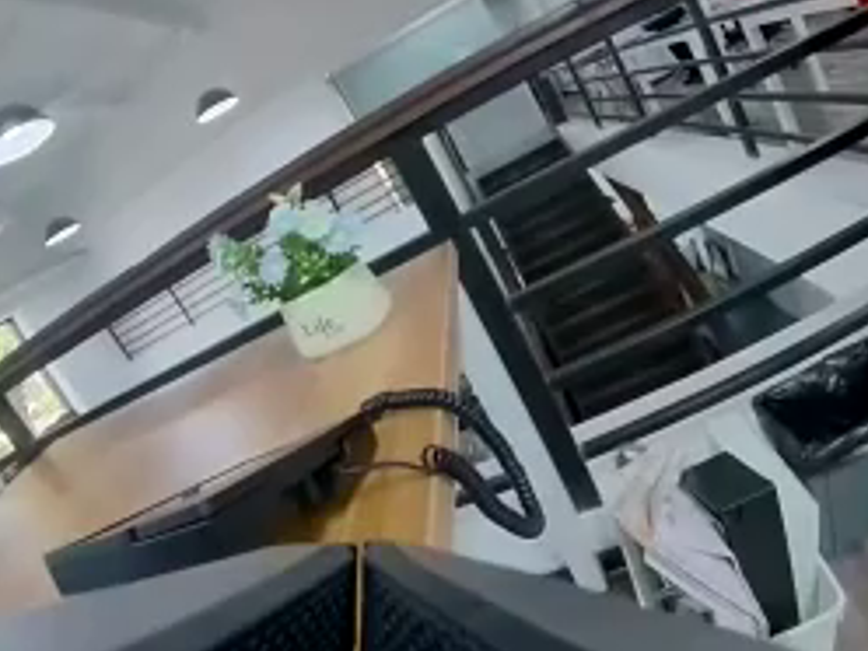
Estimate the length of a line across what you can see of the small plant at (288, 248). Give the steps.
Actual size ≈ 13.7 cm
Edge pixels: (239, 285), (338, 212)
Apparent size = √((338 − 239)² + (285 − 212)²) = 123 px
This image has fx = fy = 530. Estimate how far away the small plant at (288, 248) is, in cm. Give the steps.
Distance = focal length × actual size / apparent size = 530 × 13.7 / 123 = 59.0 cm
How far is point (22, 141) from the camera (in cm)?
288.7
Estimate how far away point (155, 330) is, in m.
7.492
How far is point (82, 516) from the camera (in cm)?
54.8
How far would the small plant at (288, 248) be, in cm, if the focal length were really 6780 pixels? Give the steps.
Distance = focal length × actual size / apparent size = 6780 × 13.7 / 123 = 755.2 cm
